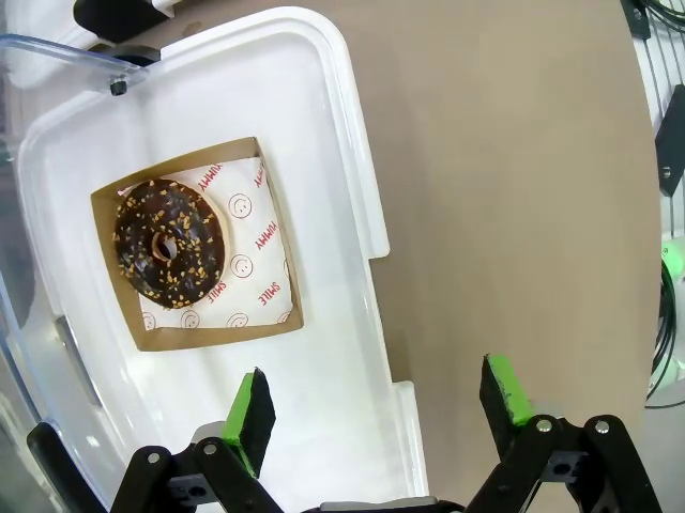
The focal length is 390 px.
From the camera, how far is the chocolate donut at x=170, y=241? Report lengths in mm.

250 millimeters or so.

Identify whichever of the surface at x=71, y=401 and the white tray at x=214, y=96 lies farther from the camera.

The surface at x=71, y=401, it's more distant.

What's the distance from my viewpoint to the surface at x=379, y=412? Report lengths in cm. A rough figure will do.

It's roughly 30 centimeters from the lens.

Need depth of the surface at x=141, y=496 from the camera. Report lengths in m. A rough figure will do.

0.08 meters or so.

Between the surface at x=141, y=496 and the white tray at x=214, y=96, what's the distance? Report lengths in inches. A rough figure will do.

Just about 10 inches.

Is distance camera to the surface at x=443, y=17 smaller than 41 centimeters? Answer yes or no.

yes

